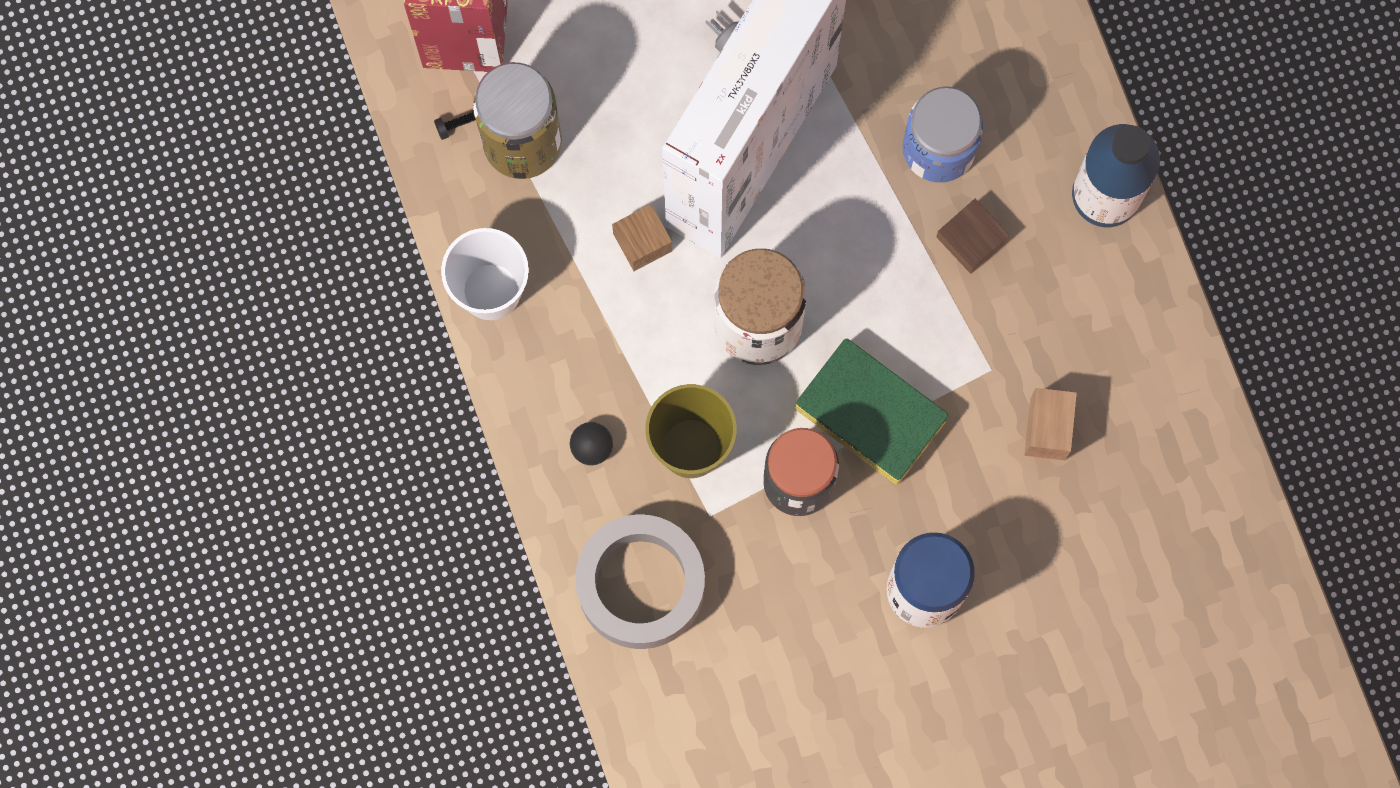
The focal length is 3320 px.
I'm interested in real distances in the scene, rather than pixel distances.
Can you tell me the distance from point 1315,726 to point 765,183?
2.175 feet

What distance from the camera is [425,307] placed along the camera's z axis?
12.615ft

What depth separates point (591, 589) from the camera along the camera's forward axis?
109.87 inches

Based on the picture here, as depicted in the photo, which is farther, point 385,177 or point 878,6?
point 385,177

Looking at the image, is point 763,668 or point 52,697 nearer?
point 763,668

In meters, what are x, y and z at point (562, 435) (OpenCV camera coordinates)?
(-0.119, 0.036, 2.863)

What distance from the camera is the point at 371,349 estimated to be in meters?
3.84

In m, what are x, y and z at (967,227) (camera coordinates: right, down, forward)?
(0.231, -0.144, 2.871)

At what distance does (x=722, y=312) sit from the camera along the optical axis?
2.76m

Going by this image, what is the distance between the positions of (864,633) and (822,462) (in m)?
0.18

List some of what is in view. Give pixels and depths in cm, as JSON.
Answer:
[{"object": "can", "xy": [930, 579], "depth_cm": 271.7}, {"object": "ball", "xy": [591, 443], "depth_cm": 282.4}]

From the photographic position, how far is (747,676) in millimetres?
2825

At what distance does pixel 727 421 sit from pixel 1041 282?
1.032 ft

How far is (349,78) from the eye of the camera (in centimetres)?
389.4

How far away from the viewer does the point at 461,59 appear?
288.6cm

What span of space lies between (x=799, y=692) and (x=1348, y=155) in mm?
1358

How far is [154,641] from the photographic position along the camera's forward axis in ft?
12.39
